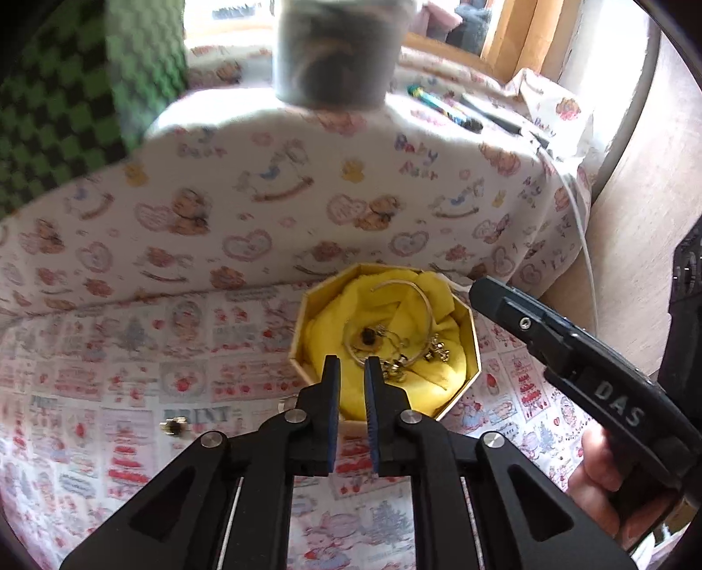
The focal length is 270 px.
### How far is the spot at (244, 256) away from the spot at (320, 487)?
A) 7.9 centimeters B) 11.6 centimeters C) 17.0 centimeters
C

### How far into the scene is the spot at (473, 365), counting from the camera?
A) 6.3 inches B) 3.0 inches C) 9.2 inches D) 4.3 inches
A

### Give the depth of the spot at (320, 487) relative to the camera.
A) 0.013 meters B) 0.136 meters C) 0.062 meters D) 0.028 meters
B

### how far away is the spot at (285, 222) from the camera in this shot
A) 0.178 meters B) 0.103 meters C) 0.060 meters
A

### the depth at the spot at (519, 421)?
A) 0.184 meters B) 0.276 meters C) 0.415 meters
A

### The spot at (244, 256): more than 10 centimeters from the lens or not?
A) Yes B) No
A

